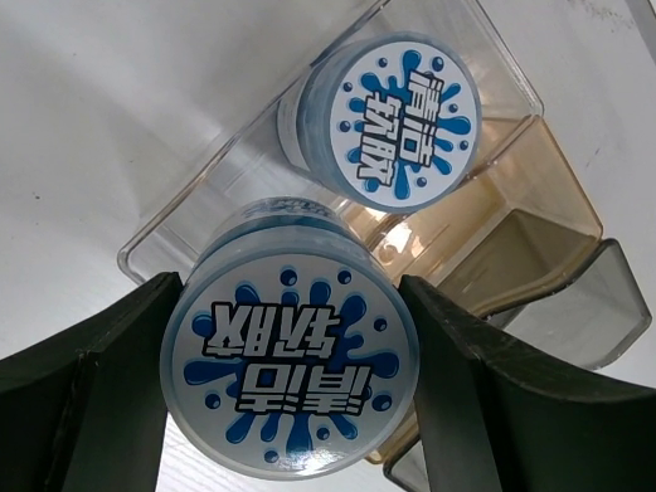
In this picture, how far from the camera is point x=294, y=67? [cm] about 22.7 cm
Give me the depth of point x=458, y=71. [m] about 0.175 m
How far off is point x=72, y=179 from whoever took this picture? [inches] about 8.2 in
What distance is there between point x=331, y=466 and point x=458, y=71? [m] about 0.136 m
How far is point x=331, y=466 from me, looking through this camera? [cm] about 12.8 cm
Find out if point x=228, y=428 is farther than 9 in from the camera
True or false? false
